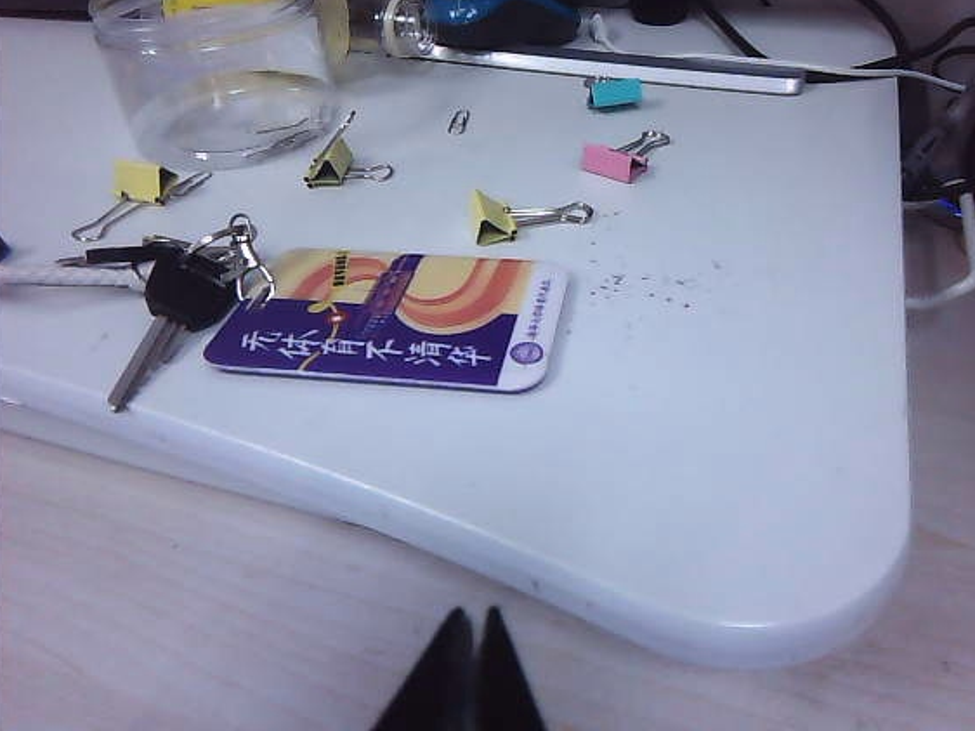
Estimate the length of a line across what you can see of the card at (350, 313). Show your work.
Physical size ≈ 11.1 cm
Endpoints: (235, 304), (555, 330)
Size in the image = √((555 − 235)² + (330 − 304)²) = 321 px
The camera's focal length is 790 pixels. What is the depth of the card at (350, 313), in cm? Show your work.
Depth = focal length × physical size / size in the image = 790 × 11.1 / 321 = 27.3 cm
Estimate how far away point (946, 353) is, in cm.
33.6
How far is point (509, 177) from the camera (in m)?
0.35
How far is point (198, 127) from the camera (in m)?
0.36
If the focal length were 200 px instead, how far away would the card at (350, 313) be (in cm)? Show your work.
Depth = focal length × physical size / size in the image = 200 × 11.1 / 321 = 6.9 cm
